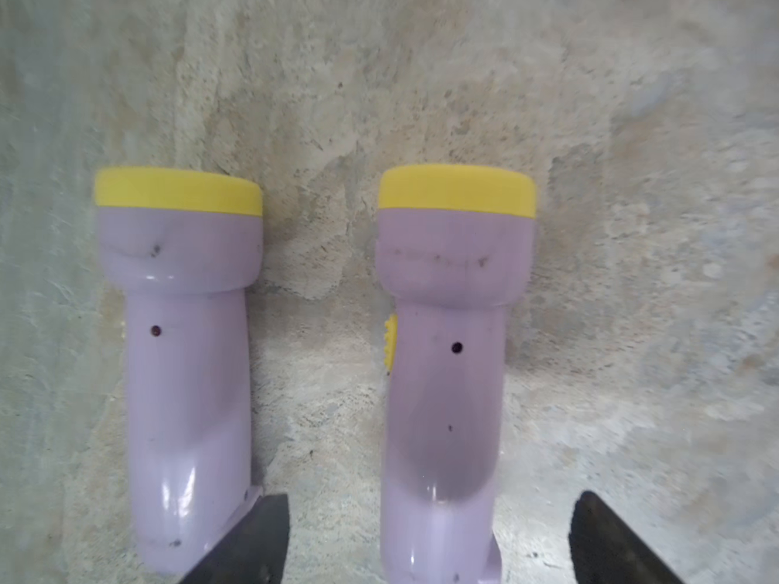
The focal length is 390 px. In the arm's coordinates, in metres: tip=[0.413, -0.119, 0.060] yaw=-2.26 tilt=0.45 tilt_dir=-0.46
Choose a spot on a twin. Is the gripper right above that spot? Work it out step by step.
Twin: pixel (182, 372)
Where the gripper would land: (437, 472)
Offset right in the image ≈ -0.078 m
Offset up in the image ≈ 0.025 m
Image right, in the arm's axes = (cos(yaw), sin(yaw)) = (cos(-2.26), sin(-2.26)) = (-0.636, -0.772)
Image up, in the arm's axes = (-sin(yaw), cos(yaw)) = (0.772, -0.636)
Move = offset right · image right + offset up · image up = -0.078 · (-0.636, -0.772) + 0.025 · (0.772, -0.636) = (0.069, 0.044) m
New position = tip + move = (0.413, -0.119) + (0.069, 0.044) = (0.482, -0.075) m
Length of the move = √(0.069² + 0.044²) = 0.082 m
Lined up (within 0.02 m)? 0.082 ≥ 0.02, so no
